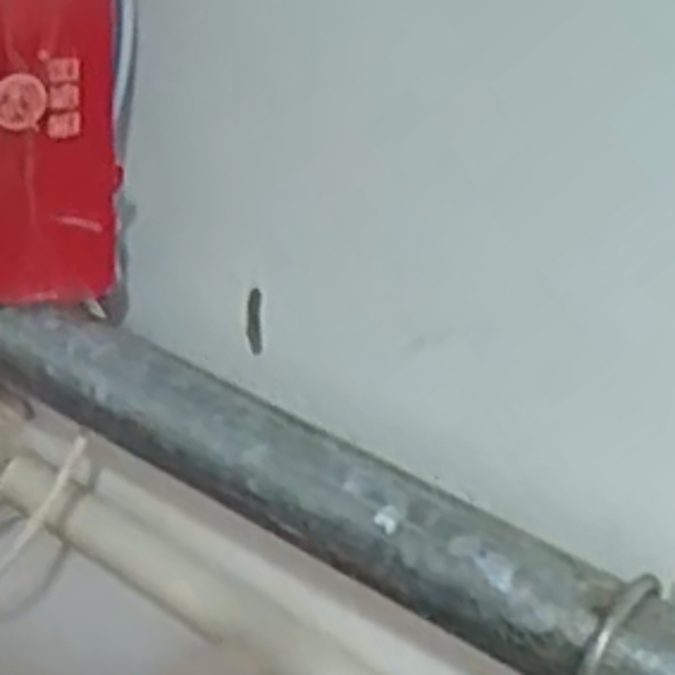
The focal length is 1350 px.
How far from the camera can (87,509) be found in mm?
473

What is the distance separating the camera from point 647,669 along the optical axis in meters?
0.324

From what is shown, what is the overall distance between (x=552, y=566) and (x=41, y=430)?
0.736ft

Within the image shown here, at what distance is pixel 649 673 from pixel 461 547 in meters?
0.053

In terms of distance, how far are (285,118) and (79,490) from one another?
0.255 m

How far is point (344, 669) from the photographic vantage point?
43.0cm

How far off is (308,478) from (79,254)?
4.09 inches

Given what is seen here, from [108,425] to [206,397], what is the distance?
0.038 metres

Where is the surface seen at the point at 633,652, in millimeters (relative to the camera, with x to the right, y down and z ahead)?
(68, 74, 327)

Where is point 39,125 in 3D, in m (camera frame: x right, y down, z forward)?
(-0.086, -0.061, 0.383)

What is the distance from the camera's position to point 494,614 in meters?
0.341

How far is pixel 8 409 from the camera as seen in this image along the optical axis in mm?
489

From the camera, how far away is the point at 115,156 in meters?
0.397

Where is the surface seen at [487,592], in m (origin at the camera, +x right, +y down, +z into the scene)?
(0.037, 0.064, 0.342)

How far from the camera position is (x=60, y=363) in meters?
0.400

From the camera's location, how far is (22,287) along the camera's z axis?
0.409 metres

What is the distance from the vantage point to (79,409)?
0.401 meters
